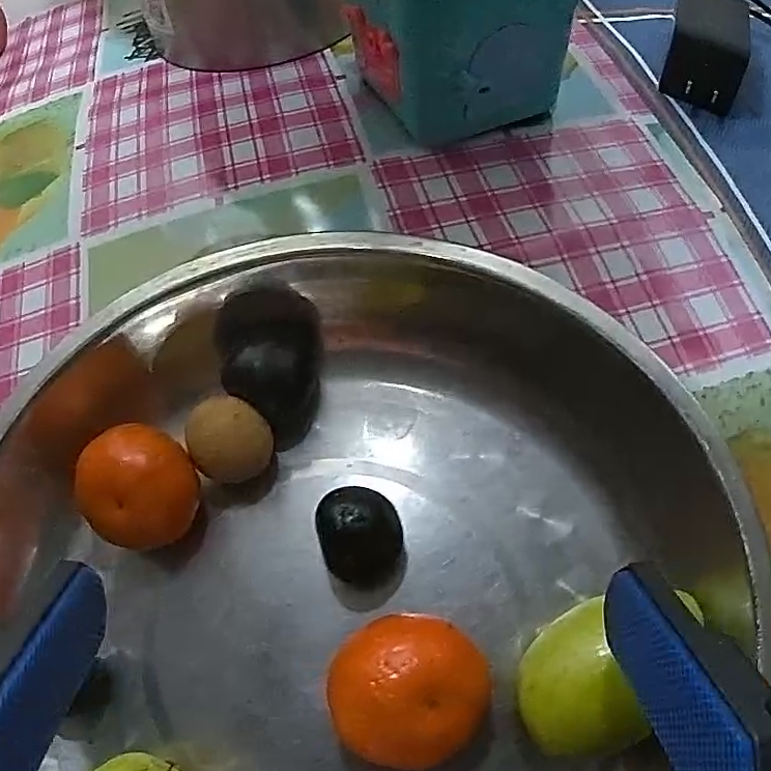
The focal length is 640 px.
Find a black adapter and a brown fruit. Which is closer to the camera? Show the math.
Black adapter: pixel (707, 48), depth ~ 21.8 cm
Brown fruit: pixel (230, 438), depth ~ 17.7 cm
Depths: 17.7 < 21.8
Closer to the camera: brown fruit
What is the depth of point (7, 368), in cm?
22.2
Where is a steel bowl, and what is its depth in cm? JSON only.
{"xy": [630, 439], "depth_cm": 16.6}
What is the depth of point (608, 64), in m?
0.265
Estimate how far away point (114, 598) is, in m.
0.180
